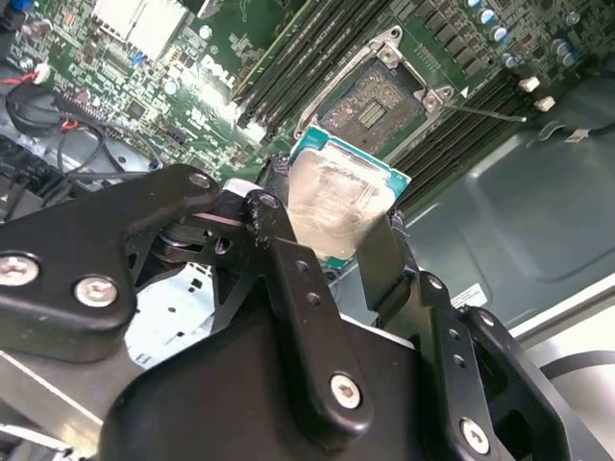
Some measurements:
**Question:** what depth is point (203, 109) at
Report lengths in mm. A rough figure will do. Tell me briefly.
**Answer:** Roughly 279 millimeters.

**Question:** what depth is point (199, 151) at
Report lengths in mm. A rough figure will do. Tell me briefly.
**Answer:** Roughly 298 millimeters.

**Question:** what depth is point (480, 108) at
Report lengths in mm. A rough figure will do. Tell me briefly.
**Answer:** Roughly 272 millimeters.

